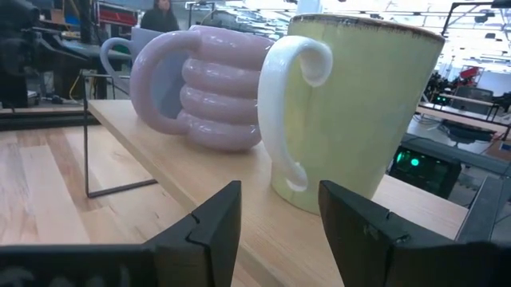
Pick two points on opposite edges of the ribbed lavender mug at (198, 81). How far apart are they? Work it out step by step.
Actual size ~ 9.8 cm
Edge pixels: (190, 141), (206, 26)
Size in pixels = sqrt((206 - 190)**2 + (141 - 26)**2) = 116 px
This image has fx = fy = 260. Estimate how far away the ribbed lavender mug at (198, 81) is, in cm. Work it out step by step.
Depth = focal length * actual size / size in pixels = 260 * 9.8 / 116 = 22.0 cm
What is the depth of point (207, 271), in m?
0.060
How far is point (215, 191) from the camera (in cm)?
18.2
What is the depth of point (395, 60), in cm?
12.8
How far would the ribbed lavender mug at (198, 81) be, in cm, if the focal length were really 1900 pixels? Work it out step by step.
Depth = focal length * actual size / size in pixels = 1900 * 9.8 / 116 = 160.5 cm
